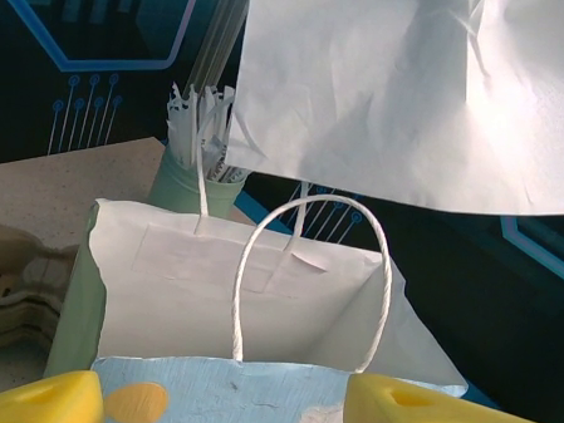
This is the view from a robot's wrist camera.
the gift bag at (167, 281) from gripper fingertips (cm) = 24.1
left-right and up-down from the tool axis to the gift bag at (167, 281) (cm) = 3.8 left, 11.6 down
